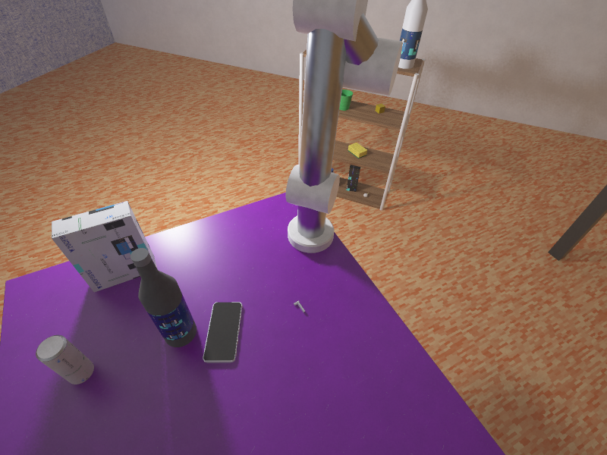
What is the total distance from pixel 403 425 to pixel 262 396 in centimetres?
29.7

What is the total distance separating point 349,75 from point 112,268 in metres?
0.733

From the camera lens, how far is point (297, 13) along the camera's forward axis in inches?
24.41

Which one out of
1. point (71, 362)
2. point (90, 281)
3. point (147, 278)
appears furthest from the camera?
point (90, 281)

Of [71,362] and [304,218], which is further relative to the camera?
[304,218]

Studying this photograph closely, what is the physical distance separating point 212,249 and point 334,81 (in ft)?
1.896

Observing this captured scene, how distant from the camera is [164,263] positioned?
3.153ft

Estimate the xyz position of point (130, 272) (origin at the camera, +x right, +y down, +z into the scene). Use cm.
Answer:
(-45.8, 12.0, 90.4)

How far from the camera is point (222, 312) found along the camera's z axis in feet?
2.798

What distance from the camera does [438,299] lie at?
172.0cm

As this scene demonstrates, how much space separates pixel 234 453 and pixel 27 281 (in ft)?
2.353

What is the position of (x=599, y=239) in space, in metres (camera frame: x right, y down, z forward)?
(1.755, 0.070, 2.023)

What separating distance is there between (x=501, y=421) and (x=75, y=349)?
1498mm

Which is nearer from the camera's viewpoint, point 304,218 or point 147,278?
point 147,278

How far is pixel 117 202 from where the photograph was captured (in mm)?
2152

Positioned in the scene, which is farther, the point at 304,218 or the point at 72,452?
the point at 304,218

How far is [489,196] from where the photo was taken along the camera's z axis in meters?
2.269

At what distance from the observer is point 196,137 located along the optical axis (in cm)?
266.9

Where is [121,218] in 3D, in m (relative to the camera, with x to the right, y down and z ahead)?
(-0.418, -0.020, 0.780)

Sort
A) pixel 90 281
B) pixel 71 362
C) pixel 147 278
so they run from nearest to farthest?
pixel 147 278 → pixel 71 362 → pixel 90 281

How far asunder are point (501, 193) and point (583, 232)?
614mm

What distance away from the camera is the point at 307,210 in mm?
910

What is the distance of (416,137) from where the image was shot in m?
2.737
